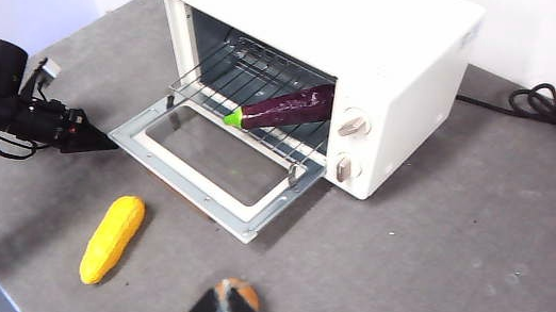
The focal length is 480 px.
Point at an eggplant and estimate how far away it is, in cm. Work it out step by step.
Pixel: (284, 108)
Edges: (278, 97), (281, 126)
Size in pixels = sqrt((281 - 278)**2 + (126 - 97)**2) = 29 px
True size ~ 3.7 cm
Distance = focal length * true size / size in pixels = 480 * 3.7 / 29 = 61.2 cm
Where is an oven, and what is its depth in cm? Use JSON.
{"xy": [343, 17], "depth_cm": 58.2}
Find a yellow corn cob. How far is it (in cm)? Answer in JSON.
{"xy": [114, 236], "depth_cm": 62.2}
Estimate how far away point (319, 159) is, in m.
0.655
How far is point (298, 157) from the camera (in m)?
0.676
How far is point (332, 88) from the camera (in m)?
0.627
